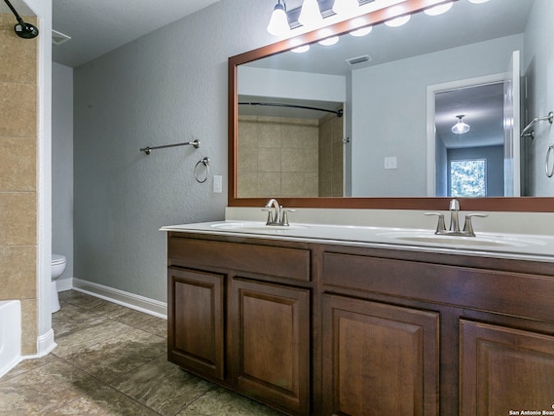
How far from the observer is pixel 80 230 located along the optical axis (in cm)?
324

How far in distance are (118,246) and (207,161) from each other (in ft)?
4.35

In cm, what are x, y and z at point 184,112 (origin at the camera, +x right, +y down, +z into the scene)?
(-69, -71, 239)

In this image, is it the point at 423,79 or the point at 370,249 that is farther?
the point at 423,79

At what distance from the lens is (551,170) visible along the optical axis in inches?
47.5

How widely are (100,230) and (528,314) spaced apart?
321 cm

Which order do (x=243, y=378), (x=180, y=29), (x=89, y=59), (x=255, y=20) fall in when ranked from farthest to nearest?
(x=89, y=59)
(x=180, y=29)
(x=255, y=20)
(x=243, y=378)

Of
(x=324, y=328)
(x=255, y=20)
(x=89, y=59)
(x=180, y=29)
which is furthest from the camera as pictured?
(x=89, y=59)

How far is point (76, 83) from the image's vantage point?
327cm

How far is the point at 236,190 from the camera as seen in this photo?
209 centimetres

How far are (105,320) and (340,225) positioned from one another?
2000 millimetres

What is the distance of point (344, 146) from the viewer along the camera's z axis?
174 cm

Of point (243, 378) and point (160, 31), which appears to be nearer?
point (243, 378)

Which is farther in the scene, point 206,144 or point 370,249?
point 206,144

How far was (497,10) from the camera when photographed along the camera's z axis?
134cm

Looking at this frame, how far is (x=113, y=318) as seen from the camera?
2.52 m

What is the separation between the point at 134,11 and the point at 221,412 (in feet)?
8.53

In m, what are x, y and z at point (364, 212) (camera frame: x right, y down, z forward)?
(0.45, 0.03, 1.62)

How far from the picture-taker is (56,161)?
3186mm

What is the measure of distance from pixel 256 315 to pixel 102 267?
229 cm

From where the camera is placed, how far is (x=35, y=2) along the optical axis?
6.10ft

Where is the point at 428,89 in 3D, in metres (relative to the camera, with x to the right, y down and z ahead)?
(0.72, -0.56, 1.49)

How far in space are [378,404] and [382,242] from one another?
537 millimetres
